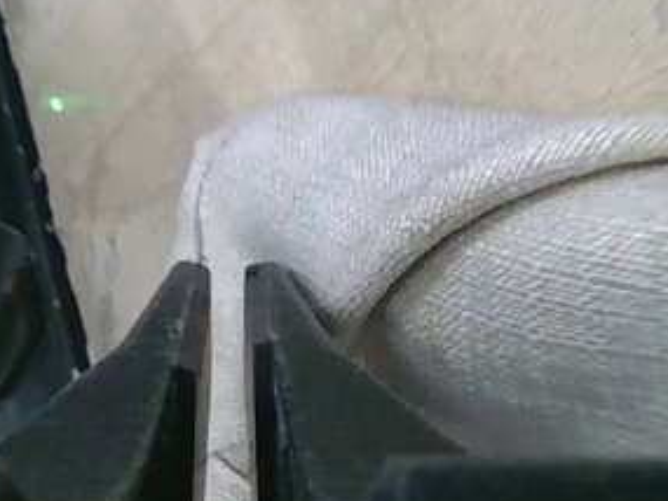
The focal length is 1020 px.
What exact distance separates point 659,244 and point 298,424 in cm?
4.2

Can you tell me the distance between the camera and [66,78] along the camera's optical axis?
0.302 meters

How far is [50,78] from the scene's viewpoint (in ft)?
1.040

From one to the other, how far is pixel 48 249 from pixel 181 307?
216mm

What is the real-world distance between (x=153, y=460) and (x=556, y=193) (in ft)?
0.182

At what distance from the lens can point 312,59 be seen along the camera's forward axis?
186mm

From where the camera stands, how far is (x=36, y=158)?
1.084ft

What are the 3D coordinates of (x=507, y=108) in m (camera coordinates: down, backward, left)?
(-0.020, -0.145, -0.024)

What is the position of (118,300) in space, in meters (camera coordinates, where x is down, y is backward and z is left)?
(0.014, -0.278, 0.060)

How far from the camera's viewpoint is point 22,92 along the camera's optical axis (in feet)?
1.126

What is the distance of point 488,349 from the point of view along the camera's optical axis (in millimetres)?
119

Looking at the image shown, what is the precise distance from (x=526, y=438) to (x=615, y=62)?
0.155 ft

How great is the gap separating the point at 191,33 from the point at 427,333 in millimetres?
127

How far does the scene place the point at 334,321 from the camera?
0.435ft

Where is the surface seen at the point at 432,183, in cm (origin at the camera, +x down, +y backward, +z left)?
(-0.8, -12.2, -1.1)

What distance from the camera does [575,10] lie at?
0.133 metres

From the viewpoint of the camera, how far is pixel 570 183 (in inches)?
4.41
